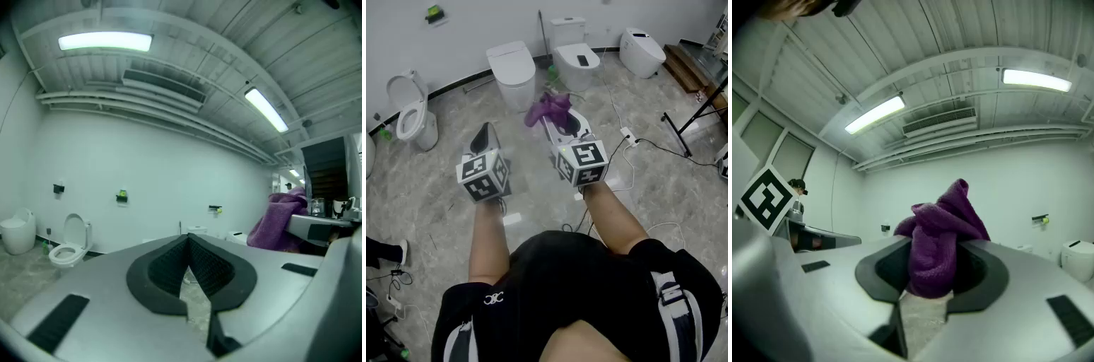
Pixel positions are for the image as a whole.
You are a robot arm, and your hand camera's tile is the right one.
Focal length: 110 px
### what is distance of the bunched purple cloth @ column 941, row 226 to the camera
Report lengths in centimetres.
9

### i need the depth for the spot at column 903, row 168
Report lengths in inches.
105

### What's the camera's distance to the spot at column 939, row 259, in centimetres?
7

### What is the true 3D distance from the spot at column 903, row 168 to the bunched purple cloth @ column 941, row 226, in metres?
2.60

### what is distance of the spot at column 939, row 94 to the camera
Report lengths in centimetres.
137

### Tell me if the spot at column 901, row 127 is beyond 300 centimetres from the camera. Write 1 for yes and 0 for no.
0

